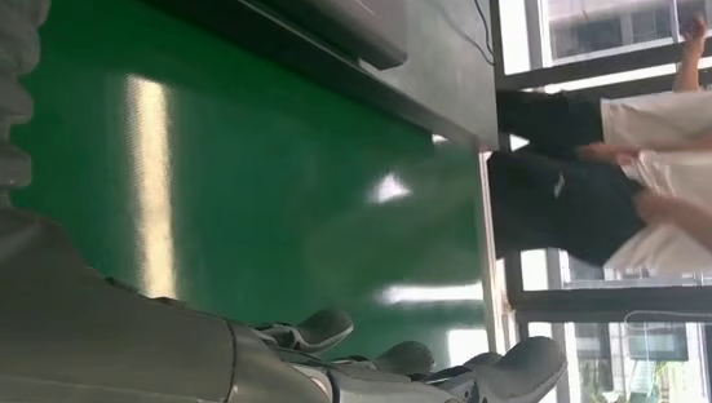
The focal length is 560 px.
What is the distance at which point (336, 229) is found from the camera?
0.443m

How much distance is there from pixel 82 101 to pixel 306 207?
175mm

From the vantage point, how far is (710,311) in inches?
84.43

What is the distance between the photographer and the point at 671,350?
2.266 metres

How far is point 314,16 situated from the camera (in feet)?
1.063

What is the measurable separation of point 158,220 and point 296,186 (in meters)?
0.118

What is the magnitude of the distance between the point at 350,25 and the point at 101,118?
5.92 inches

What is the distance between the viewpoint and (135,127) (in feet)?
0.962

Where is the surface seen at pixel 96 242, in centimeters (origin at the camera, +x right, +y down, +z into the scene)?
(-12.1, 1.9, 27.2)

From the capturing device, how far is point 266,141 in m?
0.376

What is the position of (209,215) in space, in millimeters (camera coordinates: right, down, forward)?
(-83, 8, 332)

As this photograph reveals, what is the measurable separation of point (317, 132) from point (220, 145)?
0.099 metres

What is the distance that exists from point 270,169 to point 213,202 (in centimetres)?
5.5

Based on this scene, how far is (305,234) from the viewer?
0.408 meters

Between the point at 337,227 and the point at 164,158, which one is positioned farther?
the point at 337,227

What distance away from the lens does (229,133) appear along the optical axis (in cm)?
34.8

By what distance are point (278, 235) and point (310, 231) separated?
37 millimetres

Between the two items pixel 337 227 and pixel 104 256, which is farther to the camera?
pixel 337 227

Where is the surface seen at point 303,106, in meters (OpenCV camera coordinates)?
(-0.037, -0.069, 0.411)

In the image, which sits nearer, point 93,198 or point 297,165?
point 93,198

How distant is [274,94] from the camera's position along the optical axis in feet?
1.261
